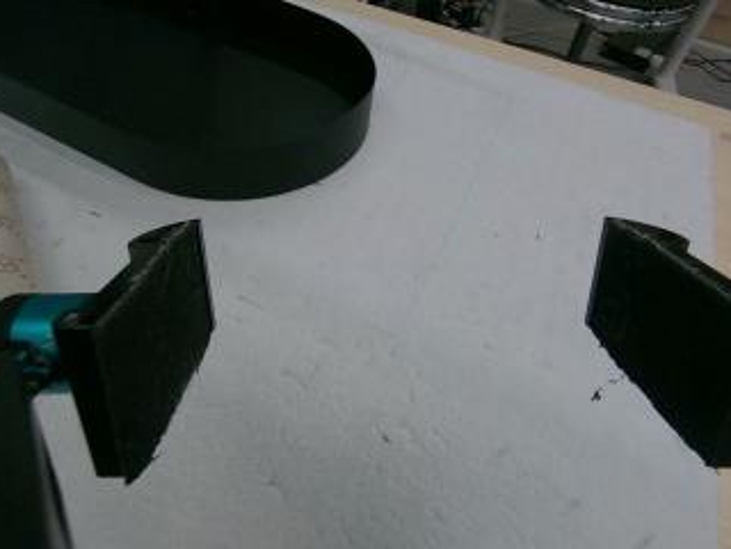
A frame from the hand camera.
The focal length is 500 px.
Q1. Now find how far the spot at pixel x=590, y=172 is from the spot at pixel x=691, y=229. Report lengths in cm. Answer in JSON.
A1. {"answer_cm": 5.8}

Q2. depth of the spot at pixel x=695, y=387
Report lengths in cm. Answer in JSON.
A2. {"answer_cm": 7.9}

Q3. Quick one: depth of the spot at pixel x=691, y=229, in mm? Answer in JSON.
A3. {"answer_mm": 252}

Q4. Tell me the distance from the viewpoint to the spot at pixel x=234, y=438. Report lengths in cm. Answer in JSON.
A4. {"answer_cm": 16.3}

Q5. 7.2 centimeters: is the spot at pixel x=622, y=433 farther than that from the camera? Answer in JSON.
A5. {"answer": true}

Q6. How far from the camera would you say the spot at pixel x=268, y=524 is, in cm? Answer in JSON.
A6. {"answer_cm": 14.7}

